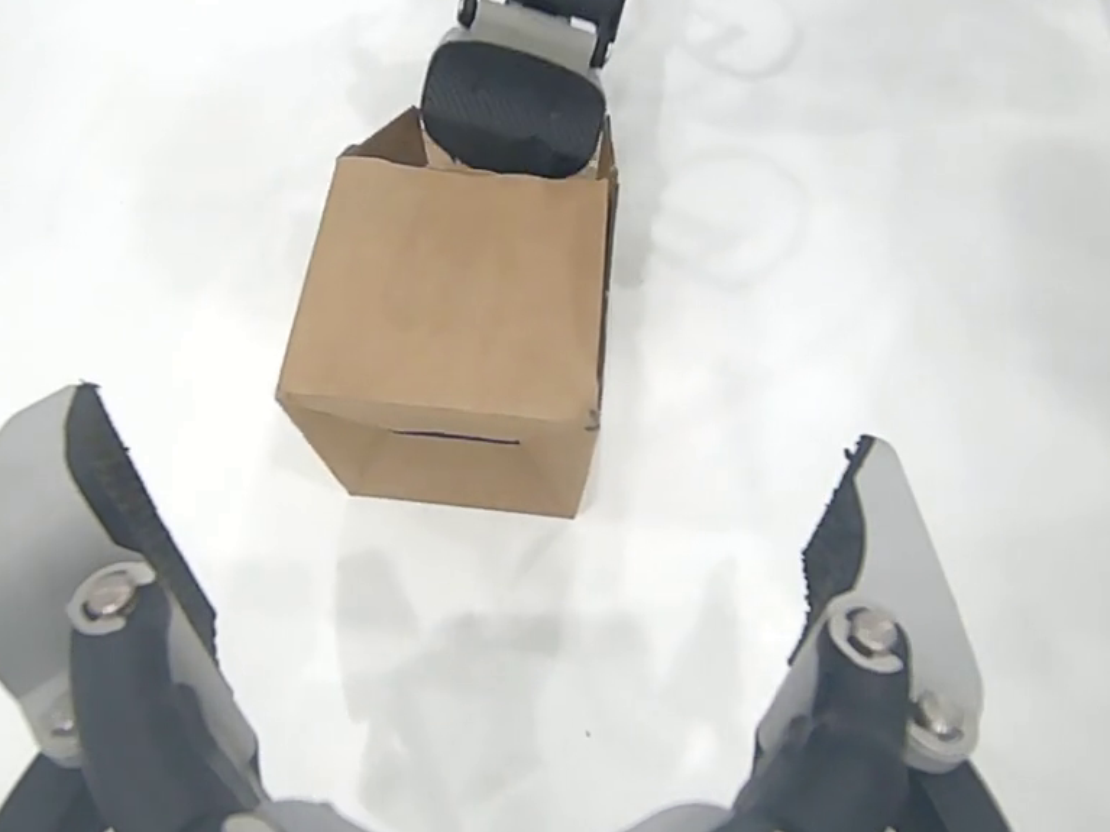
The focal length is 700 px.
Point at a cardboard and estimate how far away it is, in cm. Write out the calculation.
Location: (449, 332)
Edge pixels: (301, 290), (603, 333)
Span in pixels = √((603 − 301)² + (333 − 290)²) = 305 px
True span ≈ 8.1 cm
Distance = focal length × true span / span in pixels = 700 × 8.1 / 305 = 18.6 cm
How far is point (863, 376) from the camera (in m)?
0.264
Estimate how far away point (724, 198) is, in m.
0.300
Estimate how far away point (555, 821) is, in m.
0.202
